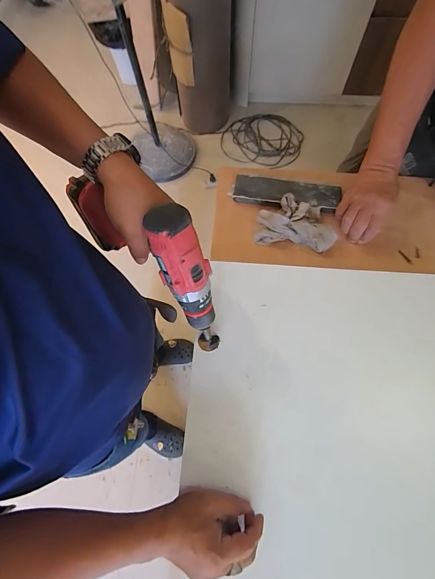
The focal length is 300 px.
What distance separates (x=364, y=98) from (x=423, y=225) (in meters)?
1.563

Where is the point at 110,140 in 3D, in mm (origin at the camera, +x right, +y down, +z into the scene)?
(-116, -161, 322)

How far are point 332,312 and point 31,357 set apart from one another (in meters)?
0.476

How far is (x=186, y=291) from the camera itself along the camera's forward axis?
357 mm

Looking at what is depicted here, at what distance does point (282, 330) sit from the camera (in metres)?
0.532

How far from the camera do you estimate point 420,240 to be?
580mm

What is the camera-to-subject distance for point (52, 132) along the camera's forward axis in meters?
0.323

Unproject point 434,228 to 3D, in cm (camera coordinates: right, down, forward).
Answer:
(43.0, -12.0, 59.1)

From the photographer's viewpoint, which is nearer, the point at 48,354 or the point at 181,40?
the point at 48,354

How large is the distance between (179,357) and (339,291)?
0.807 meters

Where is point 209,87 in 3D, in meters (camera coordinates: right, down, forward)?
(-0.042, -1.008, 1.486)

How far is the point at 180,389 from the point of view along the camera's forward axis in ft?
4.005

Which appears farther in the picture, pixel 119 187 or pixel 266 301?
pixel 266 301

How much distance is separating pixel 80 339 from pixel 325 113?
6.857ft

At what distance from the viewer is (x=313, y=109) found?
1.834 meters

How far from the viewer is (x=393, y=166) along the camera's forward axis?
1.728ft

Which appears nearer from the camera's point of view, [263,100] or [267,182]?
[267,182]

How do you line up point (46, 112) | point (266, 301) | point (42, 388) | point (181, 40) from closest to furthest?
point (42, 388), point (46, 112), point (266, 301), point (181, 40)

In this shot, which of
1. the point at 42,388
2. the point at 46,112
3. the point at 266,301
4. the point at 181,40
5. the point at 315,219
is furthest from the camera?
the point at 181,40

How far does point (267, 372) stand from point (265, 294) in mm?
135

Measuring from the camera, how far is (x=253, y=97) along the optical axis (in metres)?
1.829

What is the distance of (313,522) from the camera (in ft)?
1.404

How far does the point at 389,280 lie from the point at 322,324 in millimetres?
143
